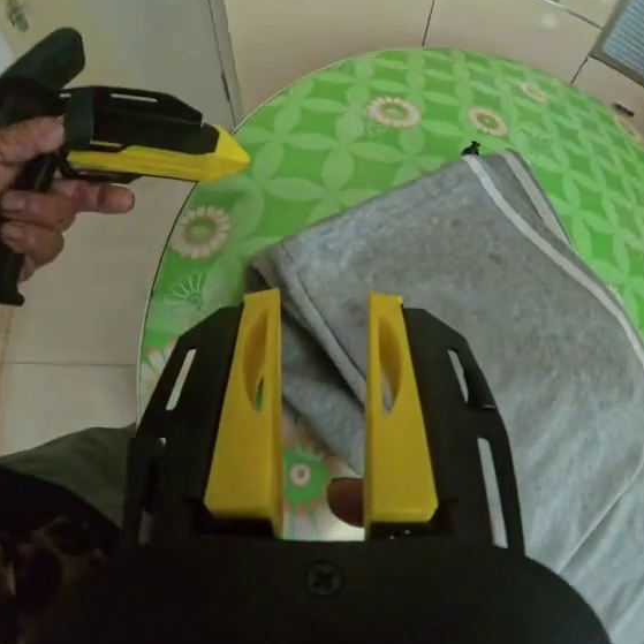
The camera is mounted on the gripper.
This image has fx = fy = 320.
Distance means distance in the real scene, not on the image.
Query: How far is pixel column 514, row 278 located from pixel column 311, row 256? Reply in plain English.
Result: A string stretched from pixel column 514, row 278 to pixel column 311, row 256 would measure 200 mm.
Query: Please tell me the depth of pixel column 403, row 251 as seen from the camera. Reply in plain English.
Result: The picture puts pixel column 403, row 251 at a depth of 290 mm.
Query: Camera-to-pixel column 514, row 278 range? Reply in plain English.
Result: Looking through the camera, pixel column 514, row 278 is about 285 mm away.
